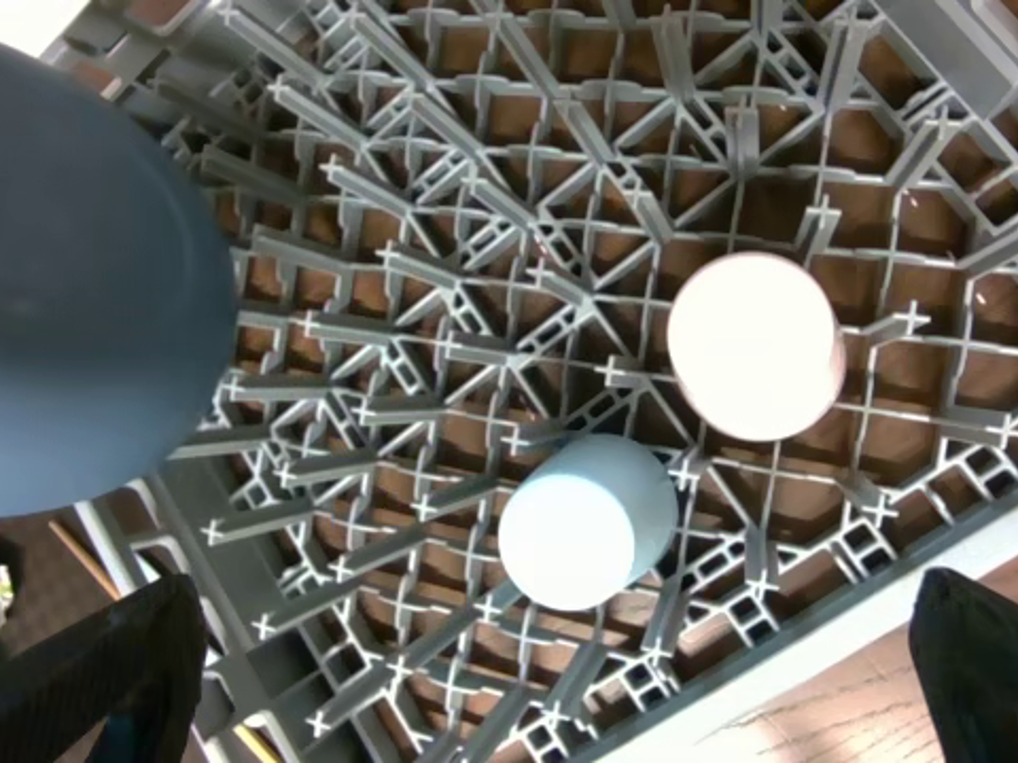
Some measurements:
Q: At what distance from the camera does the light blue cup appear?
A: approx. 27 cm
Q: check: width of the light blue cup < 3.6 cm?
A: no
